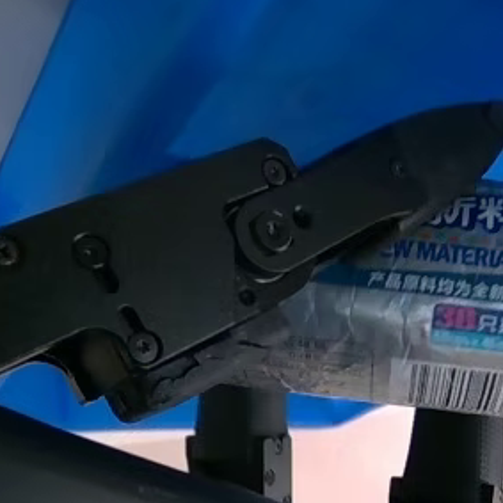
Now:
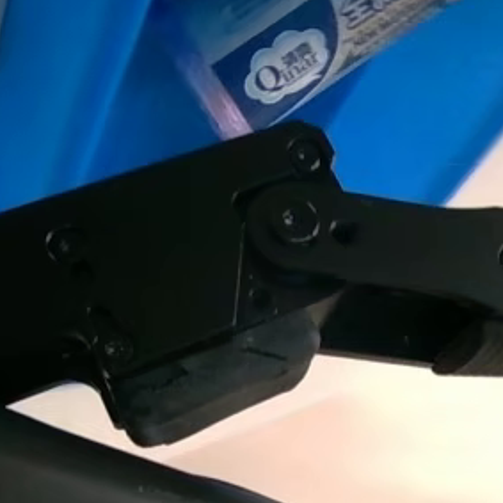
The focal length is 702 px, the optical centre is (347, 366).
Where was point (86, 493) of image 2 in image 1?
on the gripper
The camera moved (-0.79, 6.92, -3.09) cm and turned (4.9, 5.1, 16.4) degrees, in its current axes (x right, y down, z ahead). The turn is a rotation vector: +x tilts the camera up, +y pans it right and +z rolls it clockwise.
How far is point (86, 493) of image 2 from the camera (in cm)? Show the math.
Match in image 1: it moves with the camera, so can't triangulate
Depth by eye: about 6.4 cm
